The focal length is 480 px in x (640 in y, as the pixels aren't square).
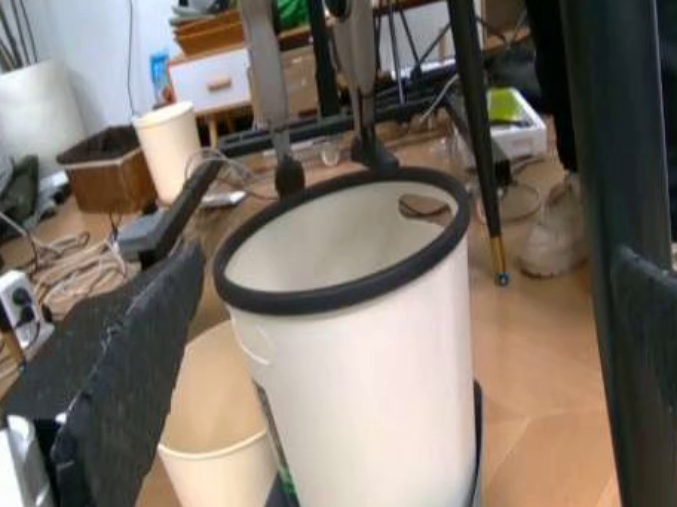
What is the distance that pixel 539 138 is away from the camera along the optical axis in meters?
1.561

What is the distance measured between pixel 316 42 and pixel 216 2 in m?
0.691

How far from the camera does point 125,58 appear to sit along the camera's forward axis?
2636 millimetres

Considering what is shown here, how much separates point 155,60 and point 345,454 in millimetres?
2424

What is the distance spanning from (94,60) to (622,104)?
2923mm

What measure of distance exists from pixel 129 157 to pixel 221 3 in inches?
27.51

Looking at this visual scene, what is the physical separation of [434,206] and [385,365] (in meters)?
0.170

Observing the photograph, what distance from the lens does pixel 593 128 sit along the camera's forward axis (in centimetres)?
25.3

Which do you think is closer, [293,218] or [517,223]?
[293,218]

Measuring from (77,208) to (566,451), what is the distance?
228.9cm

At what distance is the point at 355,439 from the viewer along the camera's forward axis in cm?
36.8

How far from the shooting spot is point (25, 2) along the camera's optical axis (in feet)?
8.532

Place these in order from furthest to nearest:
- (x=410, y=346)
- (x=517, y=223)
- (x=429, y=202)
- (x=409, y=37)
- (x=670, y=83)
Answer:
(x=409, y=37) > (x=517, y=223) > (x=670, y=83) > (x=429, y=202) > (x=410, y=346)

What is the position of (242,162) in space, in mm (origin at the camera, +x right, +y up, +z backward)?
(-391, 282, -1980)

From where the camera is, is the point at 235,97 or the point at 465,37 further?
the point at 235,97

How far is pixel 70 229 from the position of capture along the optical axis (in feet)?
7.022

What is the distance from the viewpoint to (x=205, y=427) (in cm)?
70.2

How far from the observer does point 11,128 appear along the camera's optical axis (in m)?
2.350

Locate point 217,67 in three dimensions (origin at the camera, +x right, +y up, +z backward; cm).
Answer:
(-57.3, 66.3, -229.3)

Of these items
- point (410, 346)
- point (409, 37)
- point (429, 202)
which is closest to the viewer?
point (410, 346)

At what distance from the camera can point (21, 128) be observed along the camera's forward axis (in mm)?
2357

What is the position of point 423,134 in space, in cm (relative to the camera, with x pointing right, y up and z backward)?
(34.7, 36.8, -195.3)

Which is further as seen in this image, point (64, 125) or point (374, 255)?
point (64, 125)
